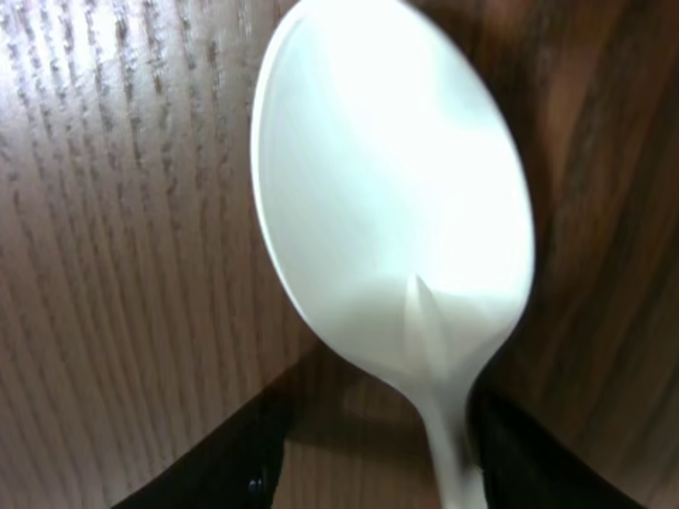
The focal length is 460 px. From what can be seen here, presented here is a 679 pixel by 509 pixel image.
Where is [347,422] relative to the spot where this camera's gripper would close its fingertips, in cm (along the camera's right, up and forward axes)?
(-0.4, -0.2, 0.4)

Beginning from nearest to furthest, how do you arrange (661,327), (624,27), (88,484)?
(624,27) → (661,327) → (88,484)

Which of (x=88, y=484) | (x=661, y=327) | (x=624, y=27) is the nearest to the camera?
(x=624, y=27)

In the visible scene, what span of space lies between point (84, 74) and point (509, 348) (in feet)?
0.280

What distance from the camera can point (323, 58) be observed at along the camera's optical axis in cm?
6.4

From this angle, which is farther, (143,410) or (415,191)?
(143,410)

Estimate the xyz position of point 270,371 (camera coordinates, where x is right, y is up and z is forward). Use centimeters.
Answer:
(-1.4, -2.3, 9.3)

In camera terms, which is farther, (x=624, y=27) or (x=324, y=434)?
(x=324, y=434)

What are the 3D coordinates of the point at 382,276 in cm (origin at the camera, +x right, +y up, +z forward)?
(0.7, -0.4, 7.7)

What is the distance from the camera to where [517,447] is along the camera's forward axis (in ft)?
0.223

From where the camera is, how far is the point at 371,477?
107mm

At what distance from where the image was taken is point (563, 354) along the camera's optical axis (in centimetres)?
8.7

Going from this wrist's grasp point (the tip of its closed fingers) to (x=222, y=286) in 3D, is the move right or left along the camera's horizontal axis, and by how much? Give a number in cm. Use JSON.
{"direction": "left", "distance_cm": 2.7}

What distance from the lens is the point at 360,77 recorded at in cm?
6.4

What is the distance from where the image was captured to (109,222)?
0.081 m

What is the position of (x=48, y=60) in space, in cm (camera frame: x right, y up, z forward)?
(-4.2, 2.8, 6.9)

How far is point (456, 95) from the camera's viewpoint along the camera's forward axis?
64 millimetres

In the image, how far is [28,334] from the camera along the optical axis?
0.306 feet

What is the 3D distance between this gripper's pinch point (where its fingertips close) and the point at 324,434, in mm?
12

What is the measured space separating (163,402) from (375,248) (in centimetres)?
5.9

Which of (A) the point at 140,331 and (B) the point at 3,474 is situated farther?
(B) the point at 3,474

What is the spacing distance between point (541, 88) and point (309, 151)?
3.6 cm

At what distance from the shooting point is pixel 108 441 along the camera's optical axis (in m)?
0.106

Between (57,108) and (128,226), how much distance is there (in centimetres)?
2.1

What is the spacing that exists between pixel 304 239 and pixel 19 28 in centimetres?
5.0

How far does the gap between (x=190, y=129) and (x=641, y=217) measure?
0.075 metres

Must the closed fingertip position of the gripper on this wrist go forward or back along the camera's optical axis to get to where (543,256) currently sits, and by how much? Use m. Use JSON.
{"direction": "back", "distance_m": 0.018}
